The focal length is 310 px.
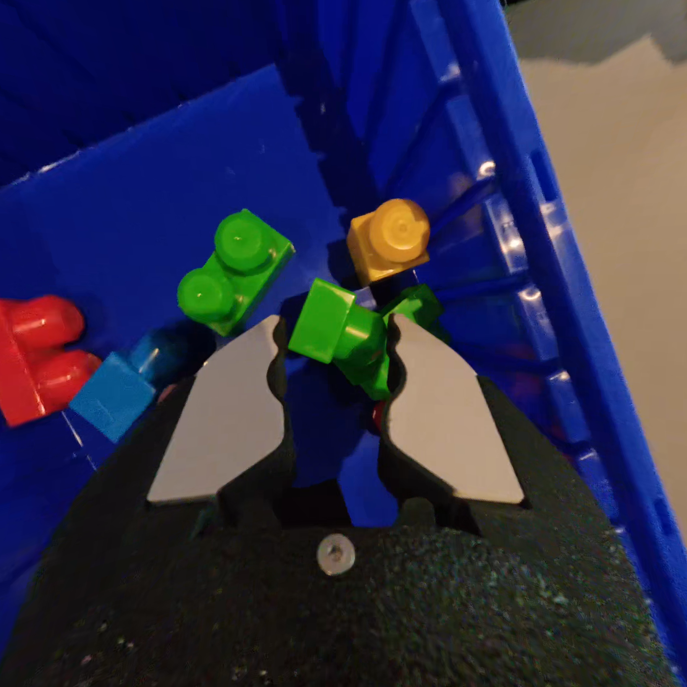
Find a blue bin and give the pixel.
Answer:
[528,185]

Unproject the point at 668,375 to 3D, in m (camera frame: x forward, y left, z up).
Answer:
(0.208, -0.214, -0.021)

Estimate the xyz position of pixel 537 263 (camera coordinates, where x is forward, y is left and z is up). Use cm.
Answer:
(10.1, -6.2, 2.6)

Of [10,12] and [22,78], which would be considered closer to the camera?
[10,12]

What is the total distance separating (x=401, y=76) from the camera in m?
0.117

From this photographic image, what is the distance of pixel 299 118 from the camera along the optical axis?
180mm

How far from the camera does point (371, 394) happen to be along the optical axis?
0.156 metres

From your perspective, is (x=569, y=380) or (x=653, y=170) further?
(x=653, y=170)

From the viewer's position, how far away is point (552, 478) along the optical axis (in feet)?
0.222

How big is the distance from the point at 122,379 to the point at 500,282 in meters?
0.180

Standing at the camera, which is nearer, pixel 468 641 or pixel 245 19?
pixel 468 641

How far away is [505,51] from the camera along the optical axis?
8.9 cm

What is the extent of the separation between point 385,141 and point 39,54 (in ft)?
0.492

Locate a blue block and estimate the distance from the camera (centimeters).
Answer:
(119, 384), 15.6 centimeters

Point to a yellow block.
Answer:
(389, 237)

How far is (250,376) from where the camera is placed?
9.7cm

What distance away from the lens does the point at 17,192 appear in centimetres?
17.6

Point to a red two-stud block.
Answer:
(28, 356)

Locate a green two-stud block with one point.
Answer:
(234, 269)

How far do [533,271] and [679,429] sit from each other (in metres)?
0.213

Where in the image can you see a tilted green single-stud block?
(321, 324)

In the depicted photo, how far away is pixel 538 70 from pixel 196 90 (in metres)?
0.200

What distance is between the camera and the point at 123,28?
0.130 m
